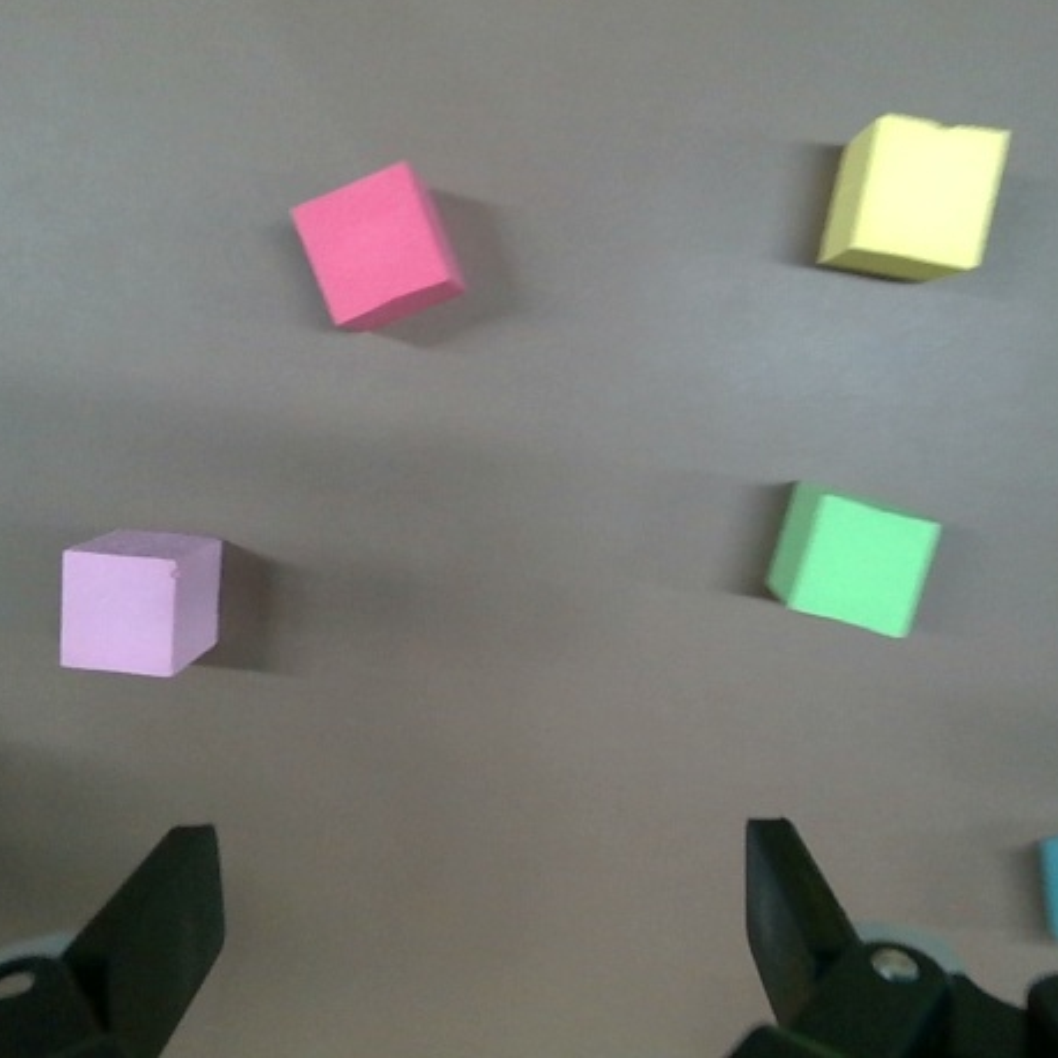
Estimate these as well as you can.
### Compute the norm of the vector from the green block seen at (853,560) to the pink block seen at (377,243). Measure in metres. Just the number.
0.278

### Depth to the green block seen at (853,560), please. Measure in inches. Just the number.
17.4

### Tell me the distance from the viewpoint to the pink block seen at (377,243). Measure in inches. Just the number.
16.7

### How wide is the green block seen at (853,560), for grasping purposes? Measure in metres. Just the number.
0.073

